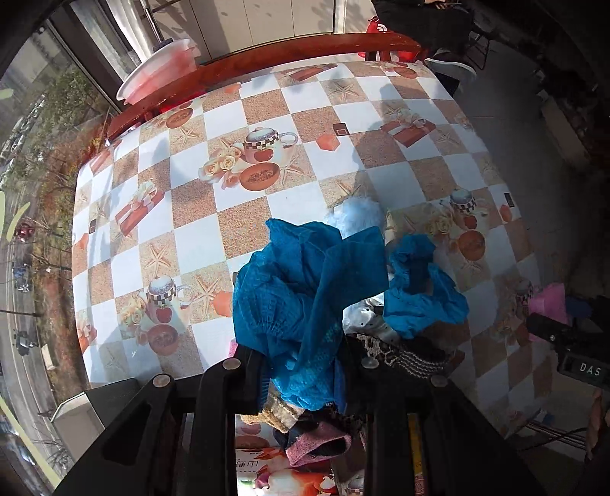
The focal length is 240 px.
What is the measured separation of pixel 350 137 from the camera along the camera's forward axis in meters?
0.290

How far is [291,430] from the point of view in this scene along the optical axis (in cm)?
19.1

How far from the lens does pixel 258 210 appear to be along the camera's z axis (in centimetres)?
27.7

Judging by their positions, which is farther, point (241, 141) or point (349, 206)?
point (241, 141)

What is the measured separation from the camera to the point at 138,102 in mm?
480

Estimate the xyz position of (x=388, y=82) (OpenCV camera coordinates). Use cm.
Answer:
(16.0, -31.9, 30.7)

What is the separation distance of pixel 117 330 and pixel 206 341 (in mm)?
158

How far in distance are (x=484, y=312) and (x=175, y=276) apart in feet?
1.344

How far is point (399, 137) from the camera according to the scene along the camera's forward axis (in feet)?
0.943

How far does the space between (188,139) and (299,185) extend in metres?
0.201

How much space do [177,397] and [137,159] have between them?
1.332 feet

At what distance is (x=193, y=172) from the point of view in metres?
0.293

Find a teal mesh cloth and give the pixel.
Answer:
(301,301)

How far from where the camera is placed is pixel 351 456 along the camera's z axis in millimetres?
205

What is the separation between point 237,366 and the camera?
0.252 ft

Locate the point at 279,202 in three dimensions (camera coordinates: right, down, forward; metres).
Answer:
(-0.024, -0.070, 0.277)

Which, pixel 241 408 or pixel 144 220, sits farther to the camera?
pixel 144 220

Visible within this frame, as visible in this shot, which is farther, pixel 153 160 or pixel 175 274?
pixel 153 160
